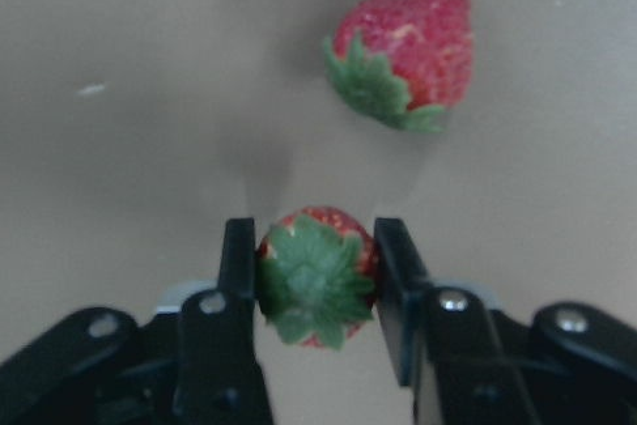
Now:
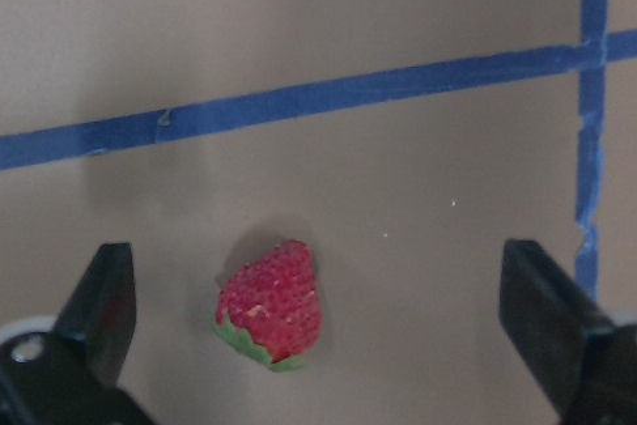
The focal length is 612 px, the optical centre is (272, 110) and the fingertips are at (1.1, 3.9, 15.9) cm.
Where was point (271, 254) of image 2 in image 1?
out of view
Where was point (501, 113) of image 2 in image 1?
out of view
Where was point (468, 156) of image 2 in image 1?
out of view
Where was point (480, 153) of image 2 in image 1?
out of view
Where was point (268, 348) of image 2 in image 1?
[410, 83]
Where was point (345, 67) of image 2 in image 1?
out of view
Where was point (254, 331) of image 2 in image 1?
[396, 57]
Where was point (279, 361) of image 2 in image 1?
[416, 108]
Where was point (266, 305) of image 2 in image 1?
[420, 26]
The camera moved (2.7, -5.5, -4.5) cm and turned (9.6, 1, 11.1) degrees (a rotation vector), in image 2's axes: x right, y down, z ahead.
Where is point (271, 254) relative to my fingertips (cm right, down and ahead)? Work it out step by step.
Match in image 1: out of view, so can't triangulate
Estimated depth ≈ 18.6 cm
Right of the camera = (x - centre x) * depth / focal length = (271 - 272) * 18.6 / 612 = 0.0 cm
Down from the camera = (y - centre y) * depth / focal length = (254 - 110) * 18.6 / 612 = 4.4 cm
Offset = (right, down, depth) - fingertips = (0.0, 4.4, 18.6) - (1.1, 3.9, 15.9) = (-1.1, 0.5, 2.7) cm
Between the fingers? no
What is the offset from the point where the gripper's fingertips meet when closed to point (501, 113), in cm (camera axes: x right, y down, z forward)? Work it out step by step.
Match in image 1: out of view, so can't triangulate
Estimated depth ≈ 19.7 cm
Right of the camera = (x - centre x) * depth / focal length = (501 - 272) * 19.7 / 612 = 7.4 cm
Down from the camera = (y - centre y) * depth / focal length = (113 - 110) * 19.7 / 612 = 0.1 cm
Offset = (right, down, depth) - fingertips = (7.4, 0.1, 19.7) - (1.1, 3.9, 15.9) = (6.3, -3.8, 3.8) cm
Between the fingers? no
